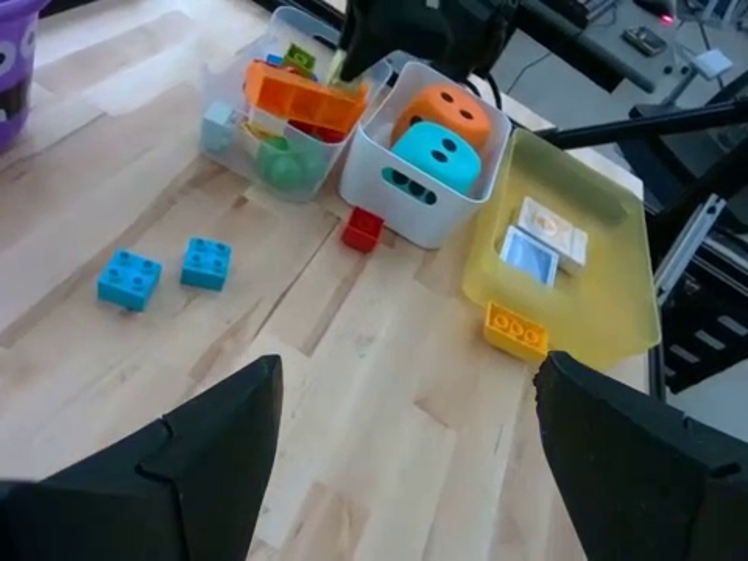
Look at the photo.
How wide is the small blue block near <131, 273>, for grasping purposes? Report lengths in inches. Just the number.
1.4

what depth is the red block near <360, 236> at
Report lengths in inches. Just the number.
18.2

